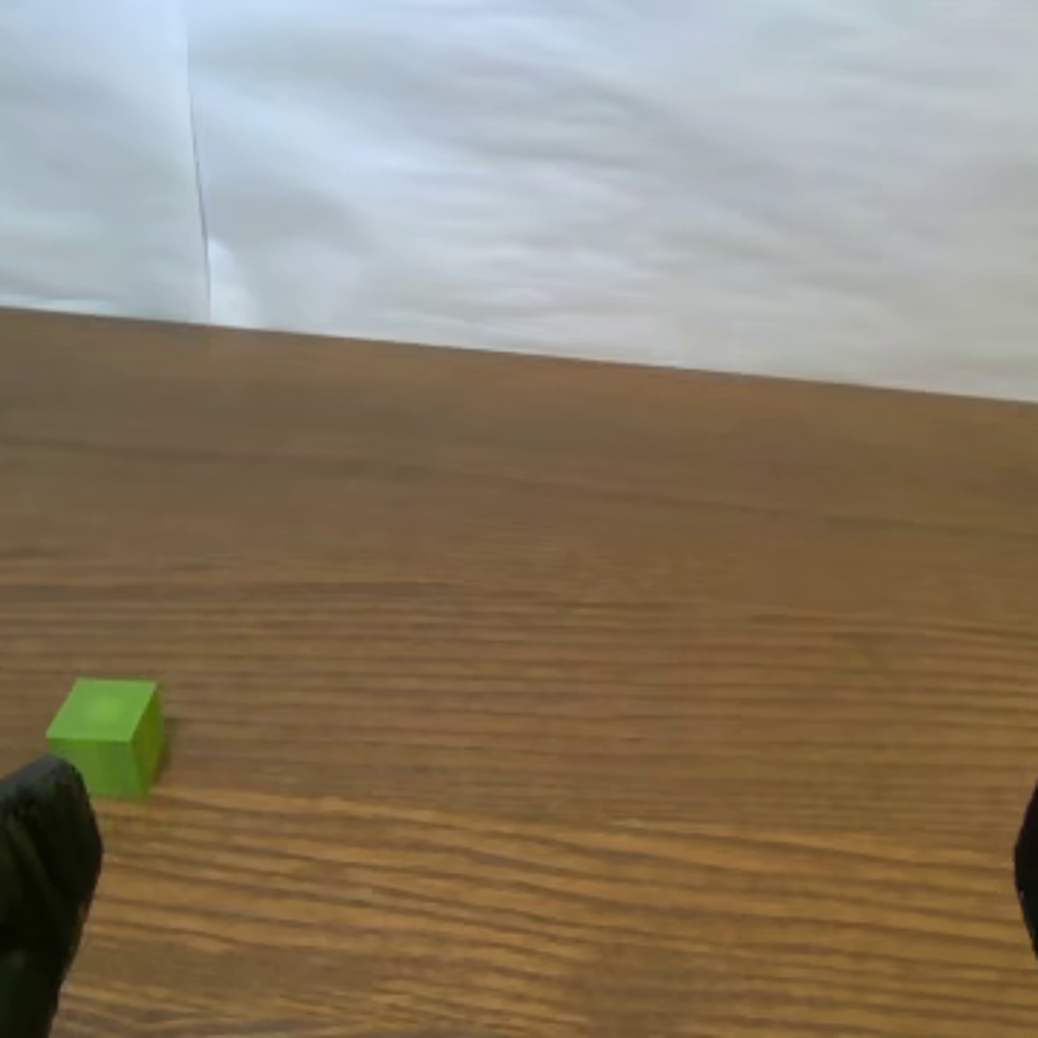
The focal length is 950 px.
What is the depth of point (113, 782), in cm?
30.3
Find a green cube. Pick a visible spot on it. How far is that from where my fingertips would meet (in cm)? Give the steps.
Where the fingertips would meet: at (555, 819), depth ≈ 9.9 cm
Green cube: at (105, 736), depth ≈ 29.7 cm
Forward = object depth - fingertip depth = 29.7 - 9.9 = 19.8 cm
Right of the fingertips ≈ -14.1 cm
Down from the fingertips ≈ 3.5 cm
Total distance = √(forward² + right² + down²) = √(19.8² + (-14.1)² + 3.5²) = 24.6 cm
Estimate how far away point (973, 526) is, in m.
0.503
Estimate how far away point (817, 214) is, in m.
0.586
